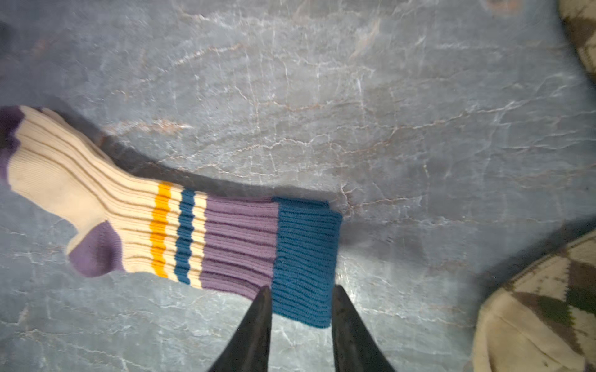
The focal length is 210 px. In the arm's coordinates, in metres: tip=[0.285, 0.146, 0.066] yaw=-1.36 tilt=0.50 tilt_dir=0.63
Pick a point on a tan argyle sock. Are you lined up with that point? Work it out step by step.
Tan argyle sock: pixel (537, 318)
Going straight down, the gripper lands at: (315, 261)
Gap right in the image ≈ 0.121 m
Gap up in the image ≈ -0.019 m
Image right, in the arm's axes = (cos(yaw), sin(yaw)) = (cos(-1.36), sin(-1.36)) = (0.209, -0.978)
Image up, in the arm's axes = (-sin(yaw), cos(yaw)) = (0.978, 0.209)
Move = gap right · image right + gap up · image up = 0.121 · (0.209, -0.978) + (-0.019) · (0.978, 0.209) = (0.007, -0.122) m
Goal = tip + move = (0.285, 0.146) + (0.007, -0.122) = (0.292, 0.024) m
Length of the move = √(0.007² + (-0.122)²) = 0.122 m
Lined up (within 0.02 m)? 0.122 ≥ 0.02, so no
